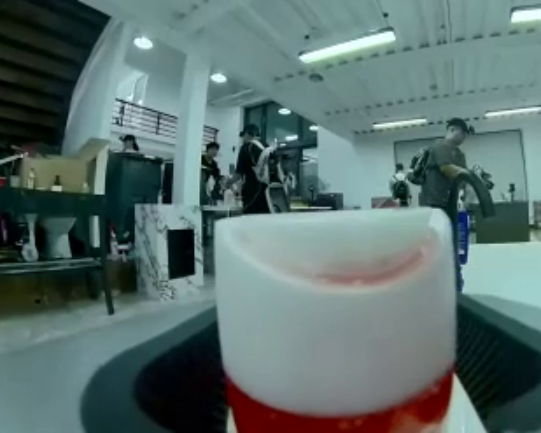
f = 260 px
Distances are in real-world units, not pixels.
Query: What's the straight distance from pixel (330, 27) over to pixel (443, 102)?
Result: 9.5 feet
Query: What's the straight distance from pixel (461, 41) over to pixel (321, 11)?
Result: 6.0 feet
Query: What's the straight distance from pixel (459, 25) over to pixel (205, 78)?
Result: 10.1 feet
